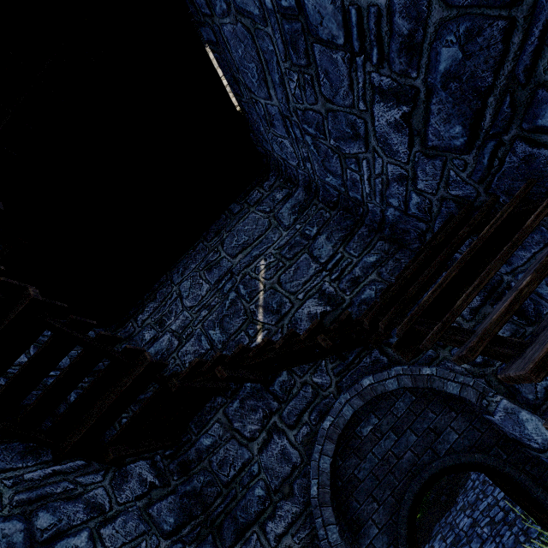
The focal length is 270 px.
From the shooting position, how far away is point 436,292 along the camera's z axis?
2.34 meters

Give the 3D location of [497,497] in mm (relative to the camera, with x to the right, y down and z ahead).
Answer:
(6602, 6627, 8109)

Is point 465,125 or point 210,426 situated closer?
point 465,125

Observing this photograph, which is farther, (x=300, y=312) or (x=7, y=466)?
(x=300, y=312)

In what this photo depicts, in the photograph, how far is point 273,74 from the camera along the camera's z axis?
4.17 meters

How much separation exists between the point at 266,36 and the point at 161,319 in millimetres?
5823

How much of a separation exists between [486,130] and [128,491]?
6.27 m

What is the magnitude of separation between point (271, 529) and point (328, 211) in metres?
5.83

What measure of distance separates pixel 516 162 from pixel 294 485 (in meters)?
5.20

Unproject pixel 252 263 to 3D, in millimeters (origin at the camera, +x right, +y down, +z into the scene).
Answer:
(-505, -247, 6332)

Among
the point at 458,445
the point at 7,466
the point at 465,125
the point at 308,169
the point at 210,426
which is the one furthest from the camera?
the point at 308,169

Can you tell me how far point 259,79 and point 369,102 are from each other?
2201 millimetres

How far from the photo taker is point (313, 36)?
3096mm

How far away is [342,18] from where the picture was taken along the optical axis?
8.81 ft

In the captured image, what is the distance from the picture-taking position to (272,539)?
4238 millimetres

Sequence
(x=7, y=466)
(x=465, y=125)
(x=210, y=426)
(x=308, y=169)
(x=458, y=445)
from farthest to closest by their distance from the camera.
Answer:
1. (x=308, y=169)
2. (x=210, y=426)
3. (x=458, y=445)
4. (x=7, y=466)
5. (x=465, y=125)

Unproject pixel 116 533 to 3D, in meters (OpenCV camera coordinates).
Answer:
(-1.99, 3.28, 3.47)

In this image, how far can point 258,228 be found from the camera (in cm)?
666

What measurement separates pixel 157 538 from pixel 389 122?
6.25 metres

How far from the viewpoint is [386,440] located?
462 cm

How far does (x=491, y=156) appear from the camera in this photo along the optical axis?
2.69 metres

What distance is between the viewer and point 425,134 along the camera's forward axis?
9.95 feet

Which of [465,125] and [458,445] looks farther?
[458,445]
